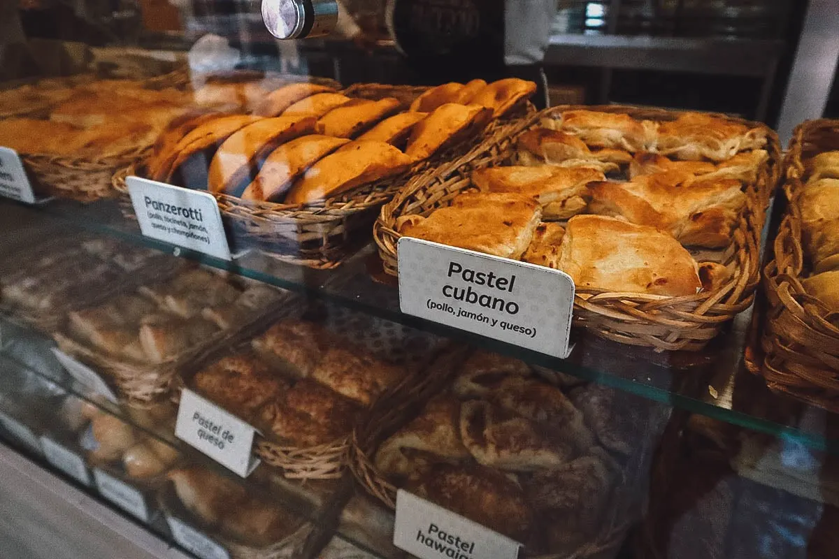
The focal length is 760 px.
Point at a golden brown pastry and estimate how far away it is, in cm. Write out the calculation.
Position in the image: (675, 206)
Edges: (592, 194), (738, 214)
Apparent span = sqrt((738 - 592)^2 + (214 - 194)^2) = 147 px
Physical span ≈ 11.9 cm
Depth = focal length * physical span / apparent span = 760 * 11.9 / 147 = 61.5 cm
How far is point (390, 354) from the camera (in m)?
0.83
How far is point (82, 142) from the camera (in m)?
0.77
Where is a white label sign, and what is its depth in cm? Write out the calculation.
Position in the image: (487, 294)
Edges: (400, 267), (570, 321)
Apparent span = sqrt((570 - 400)^2 + (321 - 267)^2) = 178 px
Physical span ≈ 11.7 cm
Depth = focal length * physical span / apparent span = 760 * 11.7 / 178 = 50.0 cm
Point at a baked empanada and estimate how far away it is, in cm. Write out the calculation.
Position in the image: (479, 223)
Edges: (396, 226), (538, 221)
Apparent span = sqrt((538 - 396)^2 + (226 - 221)^2) = 142 px
Physical span ≈ 10.8 cm
Depth = focal length * physical span / apparent span = 760 * 10.8 / 142 = 57.8 cm
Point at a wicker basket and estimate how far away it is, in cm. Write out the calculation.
Position in the image: (601, 303)
Edges: (403, 189), (752, 286)
Apparent span = sqrt((752 - 403)^2 + (286 - 189)^2) = 362 px
Physical span ≈ 23.7 cm
Depth = focal length * physical span / apparent span = 760 * 23.7 / 362 = 49.8 cm
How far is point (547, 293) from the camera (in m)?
0.47
